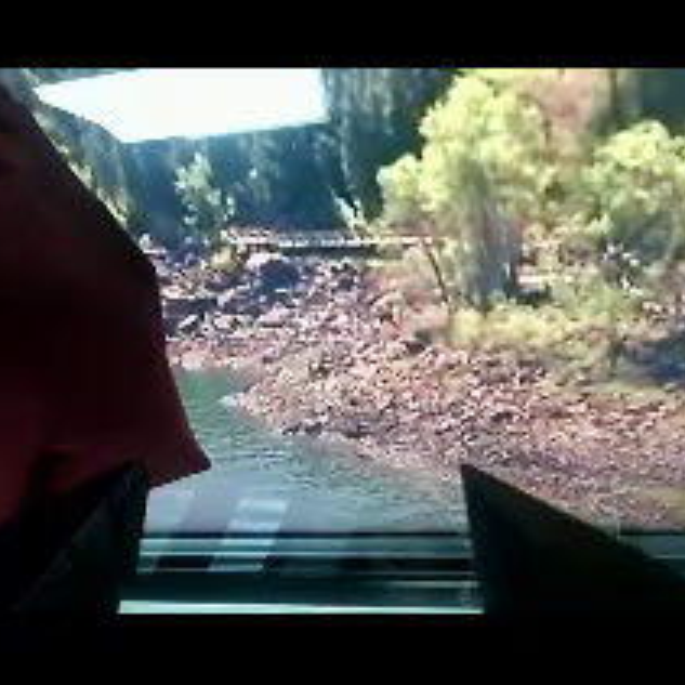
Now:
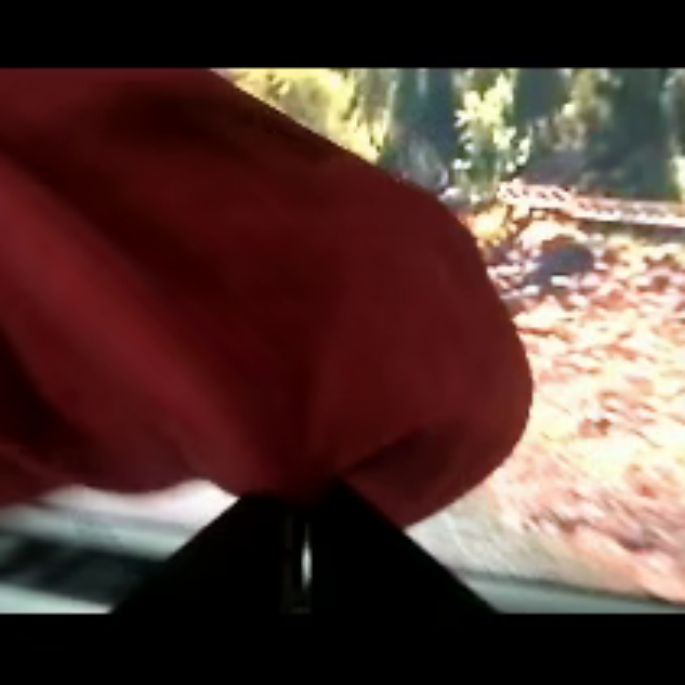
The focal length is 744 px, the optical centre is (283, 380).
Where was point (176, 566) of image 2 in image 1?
on the gripper
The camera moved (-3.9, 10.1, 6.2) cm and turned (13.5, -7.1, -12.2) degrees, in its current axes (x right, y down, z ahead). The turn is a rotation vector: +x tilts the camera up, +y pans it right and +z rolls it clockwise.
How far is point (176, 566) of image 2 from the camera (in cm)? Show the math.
Same point in image 1: it moves with the camera, so can't triangulate
Estimated depth ≈ 11.2 cm
